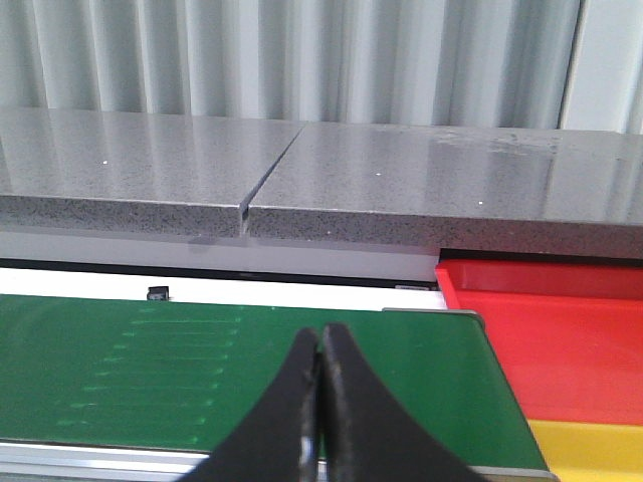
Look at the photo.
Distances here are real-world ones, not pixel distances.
Operator: Please estimate how far point (468, 410) lies from point (259, 25). Answer in a sentence.
Robot: Point (468, 410) and point (259, 25) are 37.5 inches apart.
Operator: Please estimate how far point (480, 385) lies from point (258, 82). Answer in a sentence.
Robot: Point (480, 385) and point (258, 82) are 36.0 inches apart.
Operator: Please estimate how far point (103, 177) lies from point (466, 56). Answer in a sentence.
Robot: Point (103, 177) and point (466, 56) are 30.8 inches apart.
Operator: From where the camera stands, is point (258, 82) or point (447, 200) closer? Answer in a sentence.
Robot: For point (258, 82) versus point (447, 200), closer to the camera is point (447, 200).
Operator: Give me the depth of point (103, 177). Answer in a sentence.
Robot: The photo places point (103, 177) at a depth of 25.0 inches.
Operator: What's the distance to point (259, 25) from the camera position? Answer in a sentence.
Robot: From where the picture was taken, point (259, 25) is about 41.3 inches away.
Operator: What's the range from the camera to point (466, 56)? Answer in a sentence.
Robot: The camera sees point (466, 56) at a depth of 41.6 inches.
